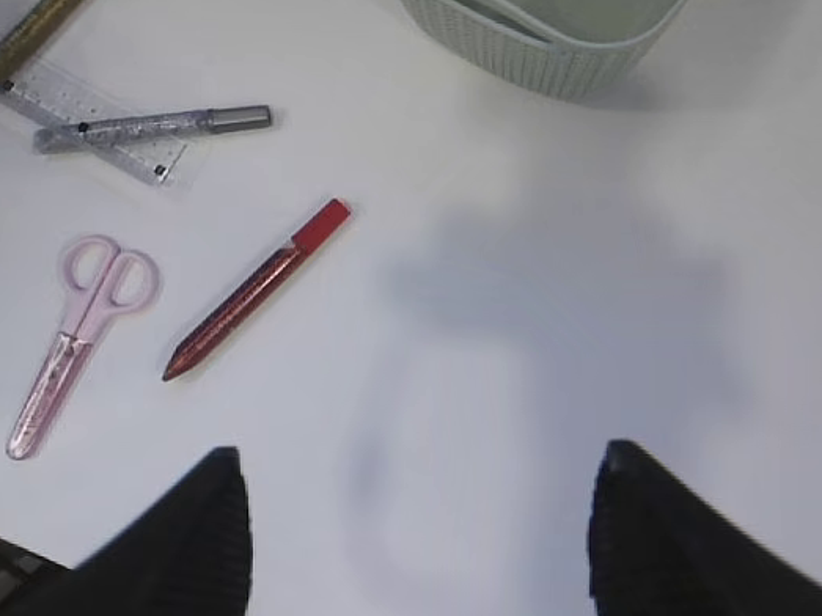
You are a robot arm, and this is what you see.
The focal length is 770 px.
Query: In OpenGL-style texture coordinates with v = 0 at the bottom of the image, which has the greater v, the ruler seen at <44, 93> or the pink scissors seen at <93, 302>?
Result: The ruler.
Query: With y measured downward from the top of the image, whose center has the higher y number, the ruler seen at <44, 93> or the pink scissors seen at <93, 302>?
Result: The pink scissors.
